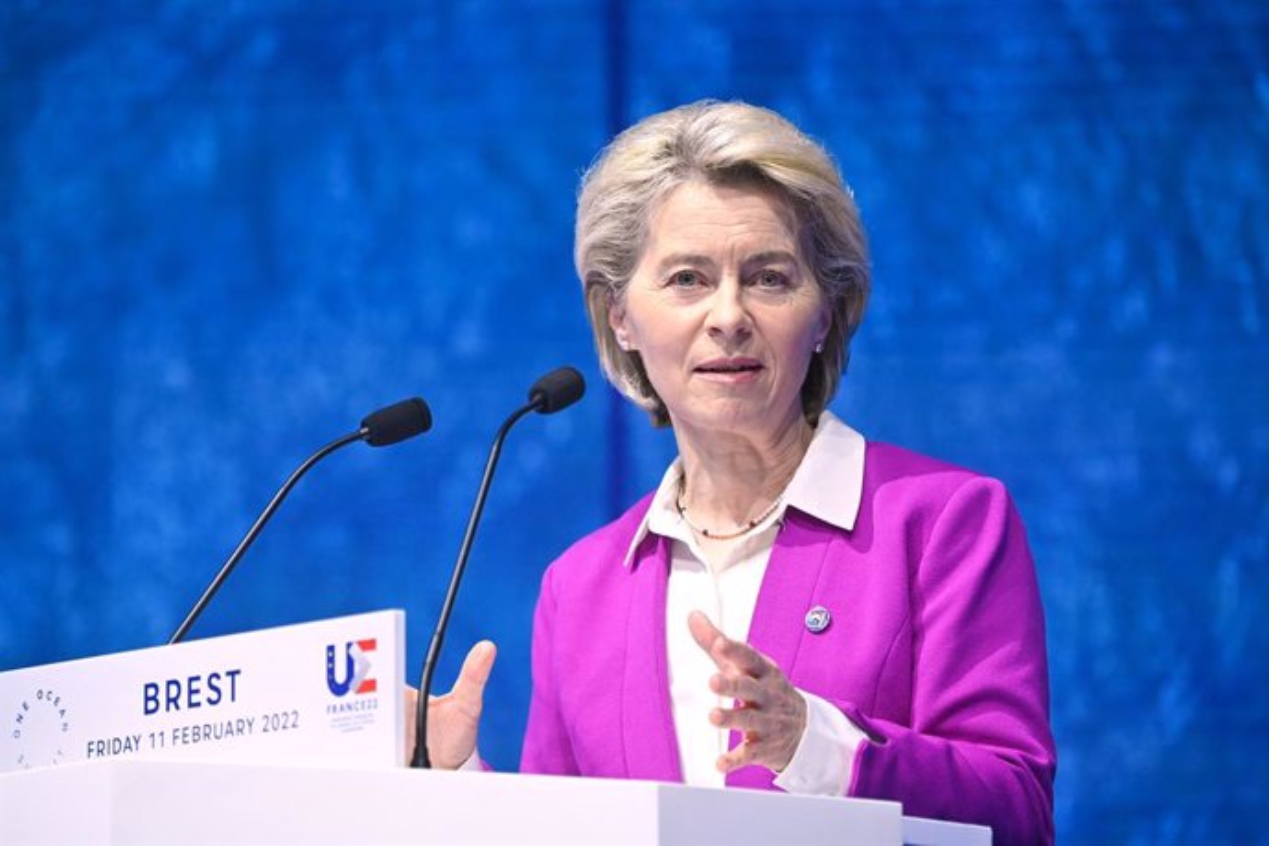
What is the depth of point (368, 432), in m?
4.950
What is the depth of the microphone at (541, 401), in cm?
490.4
